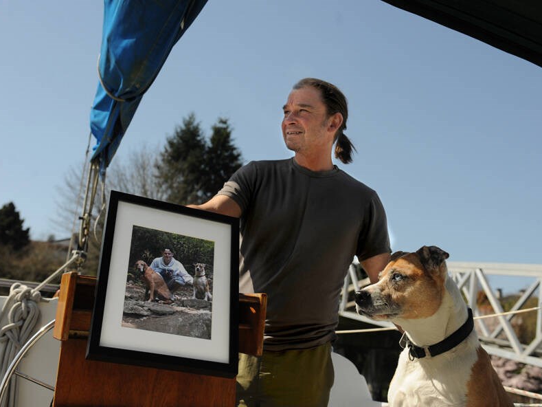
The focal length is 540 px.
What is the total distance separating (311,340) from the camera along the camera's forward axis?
202 centimetres

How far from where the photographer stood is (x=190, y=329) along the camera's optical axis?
1.30 metres

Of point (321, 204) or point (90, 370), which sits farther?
point (321, 204)

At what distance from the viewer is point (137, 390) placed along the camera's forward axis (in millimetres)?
1340

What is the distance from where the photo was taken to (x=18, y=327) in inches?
103

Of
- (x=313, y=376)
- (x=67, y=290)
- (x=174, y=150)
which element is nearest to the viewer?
(x=67, y=290)

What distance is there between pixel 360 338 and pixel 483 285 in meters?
6.20

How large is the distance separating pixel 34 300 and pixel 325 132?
1.63 metres

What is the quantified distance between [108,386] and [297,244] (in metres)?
0.89

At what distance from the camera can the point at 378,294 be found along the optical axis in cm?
224

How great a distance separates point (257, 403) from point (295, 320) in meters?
0.32

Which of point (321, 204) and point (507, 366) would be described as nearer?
point (321, 204)

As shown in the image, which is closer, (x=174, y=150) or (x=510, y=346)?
(x=510, y=346)

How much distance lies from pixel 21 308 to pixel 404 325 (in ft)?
5.85

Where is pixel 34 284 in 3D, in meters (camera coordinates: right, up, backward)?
(-1.44, -0.49, -3.32)

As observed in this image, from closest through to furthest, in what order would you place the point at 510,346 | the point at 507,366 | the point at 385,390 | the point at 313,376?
the point at 313,376 → the point at 510,346 → the point at 507,366 → the point at 385,390

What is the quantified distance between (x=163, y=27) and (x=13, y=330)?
1629 millimetres

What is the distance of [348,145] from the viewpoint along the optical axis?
2.54m

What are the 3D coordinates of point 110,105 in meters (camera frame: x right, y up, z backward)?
(-0.98, 0.60, -3.33)

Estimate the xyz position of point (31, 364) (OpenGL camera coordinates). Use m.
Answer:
(-1.16, -0.78, -2.64)

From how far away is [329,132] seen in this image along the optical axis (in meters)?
2.29

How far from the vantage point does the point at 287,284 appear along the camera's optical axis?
1.98 meters

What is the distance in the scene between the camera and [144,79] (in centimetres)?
299
